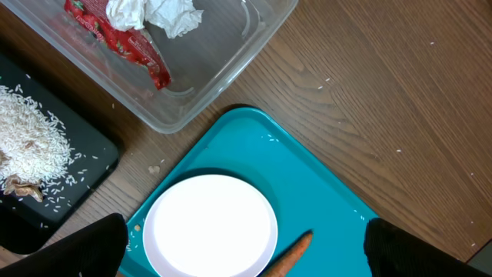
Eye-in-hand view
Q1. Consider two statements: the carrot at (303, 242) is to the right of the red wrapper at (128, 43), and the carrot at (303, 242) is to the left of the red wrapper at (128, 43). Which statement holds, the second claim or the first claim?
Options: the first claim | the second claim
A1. the first claim

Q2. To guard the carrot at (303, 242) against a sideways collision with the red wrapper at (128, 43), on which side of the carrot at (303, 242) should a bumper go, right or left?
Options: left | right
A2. left

